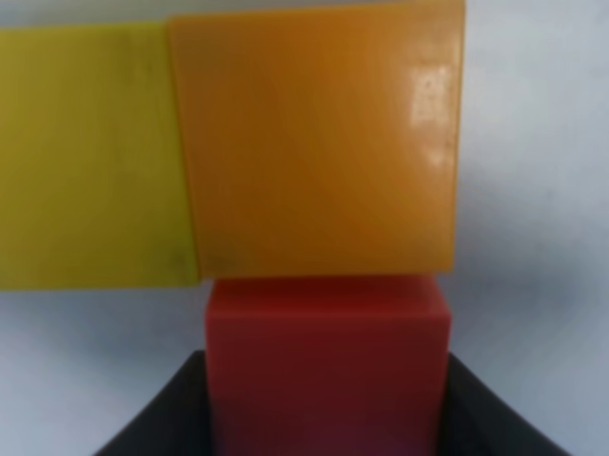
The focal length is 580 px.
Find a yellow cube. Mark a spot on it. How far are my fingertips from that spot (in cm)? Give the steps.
Where the fingertips would meet: at (325, 371), depth ≈ 12.4 cm
Yellow cube: at (90, 157), depth ≈ 9.0 cm
Ahead = object depth - fingertip depth = 9.0 - 12.4 = -3.4 cm
Right of the fingertips ≈ -3.7 cm
Down from the fingertips ≈ -4.2 cm
Straight-line distance = sqrt(ahead^2 + right^2 + down^2) = sqrt((-3.4)^2 + (-3.7)^2 + (-4.2)^2) = 6.5 cm
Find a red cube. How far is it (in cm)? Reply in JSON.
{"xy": [328, 361], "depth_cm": 9.9}
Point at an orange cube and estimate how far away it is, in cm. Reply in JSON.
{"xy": [314, 142], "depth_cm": 8.5}
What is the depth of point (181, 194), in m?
0.09
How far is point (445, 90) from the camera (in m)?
0.08
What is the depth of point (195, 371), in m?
0.11
